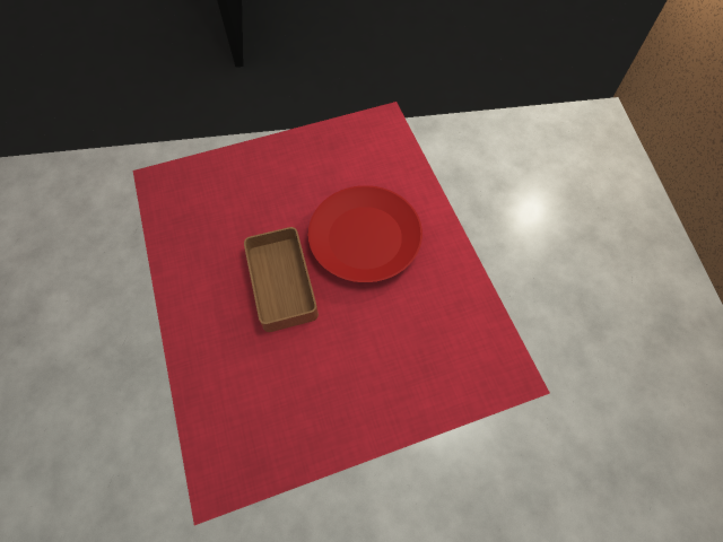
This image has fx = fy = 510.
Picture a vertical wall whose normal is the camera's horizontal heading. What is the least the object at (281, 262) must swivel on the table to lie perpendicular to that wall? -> 15 deg
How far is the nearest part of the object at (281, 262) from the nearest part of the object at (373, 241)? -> 12 millimeters
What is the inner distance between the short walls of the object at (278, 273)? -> 131 millimeters
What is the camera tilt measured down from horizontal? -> 62 deg
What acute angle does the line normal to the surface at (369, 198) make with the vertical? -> 29 deg
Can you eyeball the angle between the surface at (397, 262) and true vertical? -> 62 deg
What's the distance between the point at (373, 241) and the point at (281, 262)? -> 134 millimeters
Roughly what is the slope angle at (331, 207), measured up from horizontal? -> 30 deg
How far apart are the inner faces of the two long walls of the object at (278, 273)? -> 71 millimeters
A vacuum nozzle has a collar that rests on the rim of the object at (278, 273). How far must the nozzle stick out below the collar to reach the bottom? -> 27 millimeters
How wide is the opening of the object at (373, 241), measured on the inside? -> 157 millimeters
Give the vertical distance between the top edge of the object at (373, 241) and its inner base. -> 15 millimeters
